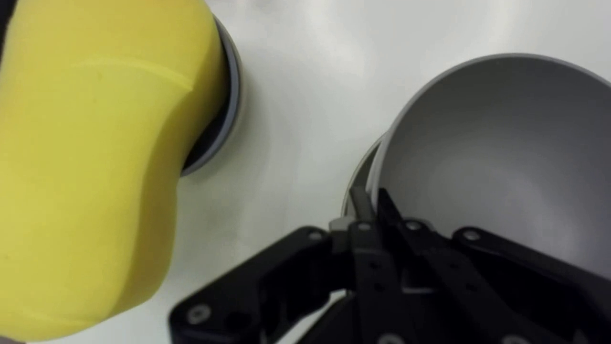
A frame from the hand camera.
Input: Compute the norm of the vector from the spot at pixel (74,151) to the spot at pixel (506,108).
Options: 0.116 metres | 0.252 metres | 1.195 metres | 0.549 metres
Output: 0.252 metres
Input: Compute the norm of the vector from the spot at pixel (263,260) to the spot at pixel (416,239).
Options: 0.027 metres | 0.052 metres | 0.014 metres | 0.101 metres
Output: 0.052 metres
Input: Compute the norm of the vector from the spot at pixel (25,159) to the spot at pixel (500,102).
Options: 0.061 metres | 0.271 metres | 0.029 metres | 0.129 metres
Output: 0.271 metres
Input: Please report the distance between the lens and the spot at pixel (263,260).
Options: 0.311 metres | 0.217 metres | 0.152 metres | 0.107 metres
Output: 0.107 metres
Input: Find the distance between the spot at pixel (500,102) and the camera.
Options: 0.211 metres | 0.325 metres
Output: 0.211 metres
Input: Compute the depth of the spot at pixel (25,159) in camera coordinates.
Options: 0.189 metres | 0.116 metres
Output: 0.189 metres
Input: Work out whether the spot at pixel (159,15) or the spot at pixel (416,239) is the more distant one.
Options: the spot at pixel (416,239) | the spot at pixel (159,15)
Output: the spot at pixel (159,15)
